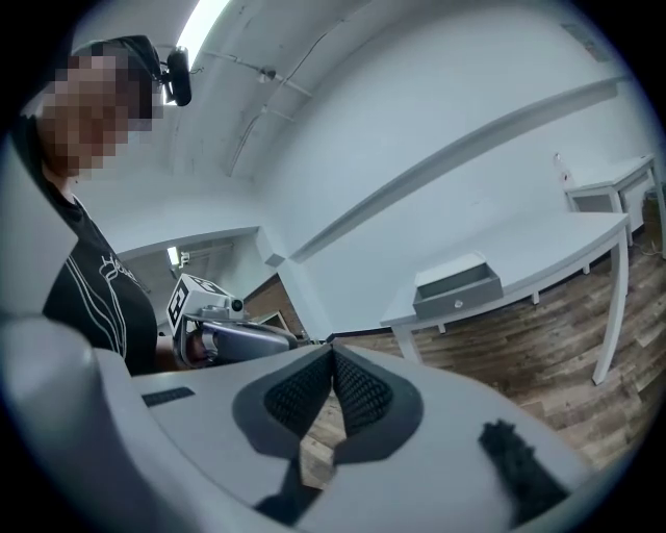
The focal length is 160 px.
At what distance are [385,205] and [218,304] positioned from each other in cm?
152.0

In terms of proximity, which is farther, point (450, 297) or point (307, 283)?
point (307, 283)

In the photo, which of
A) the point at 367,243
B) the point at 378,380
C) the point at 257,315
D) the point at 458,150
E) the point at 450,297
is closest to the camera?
the point at 378,380

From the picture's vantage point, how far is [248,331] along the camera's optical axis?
0.436 feet

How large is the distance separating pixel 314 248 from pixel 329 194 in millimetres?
749

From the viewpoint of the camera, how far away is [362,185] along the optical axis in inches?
53.58

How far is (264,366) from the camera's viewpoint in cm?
7.1

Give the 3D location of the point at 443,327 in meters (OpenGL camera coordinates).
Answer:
(1.050, -0.581, -1.271)

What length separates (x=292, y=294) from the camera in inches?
92.92

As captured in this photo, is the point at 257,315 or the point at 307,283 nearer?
the point at 307,283

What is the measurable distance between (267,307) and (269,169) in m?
2.85

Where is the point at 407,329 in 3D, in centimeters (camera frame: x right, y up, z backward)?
(25.8, -22.1, -50.2)

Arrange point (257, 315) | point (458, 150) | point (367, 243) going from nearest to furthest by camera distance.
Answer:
point (458, 150) → point (367, 243) → point (257, 315)

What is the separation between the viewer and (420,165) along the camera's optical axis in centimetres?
106.1

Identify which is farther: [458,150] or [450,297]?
[458,150]

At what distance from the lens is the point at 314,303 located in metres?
2.29

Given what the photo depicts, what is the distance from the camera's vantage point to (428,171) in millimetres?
1096

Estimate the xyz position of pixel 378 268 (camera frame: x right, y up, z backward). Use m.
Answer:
(0.466, -0.014, -1.622)

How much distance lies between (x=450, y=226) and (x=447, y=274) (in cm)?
100.2

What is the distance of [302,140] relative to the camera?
62.50 inches

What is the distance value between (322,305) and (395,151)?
2.08 metres

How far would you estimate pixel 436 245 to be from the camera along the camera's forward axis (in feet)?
4.02

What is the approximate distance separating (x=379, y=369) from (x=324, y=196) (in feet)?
5.81
